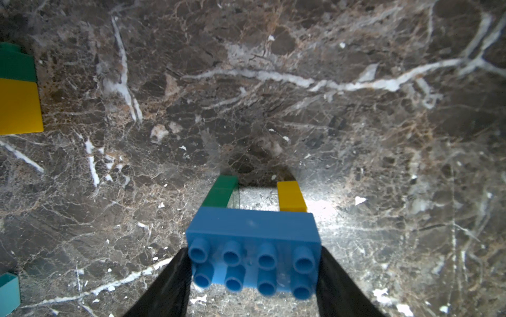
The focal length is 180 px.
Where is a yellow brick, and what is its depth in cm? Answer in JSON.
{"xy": [292, 203], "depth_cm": 10.8}
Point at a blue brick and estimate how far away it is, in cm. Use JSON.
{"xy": [257, 249], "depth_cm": 8.1}
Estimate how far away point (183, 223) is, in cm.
15.6
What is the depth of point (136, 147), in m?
0.148
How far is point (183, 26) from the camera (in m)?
0.125
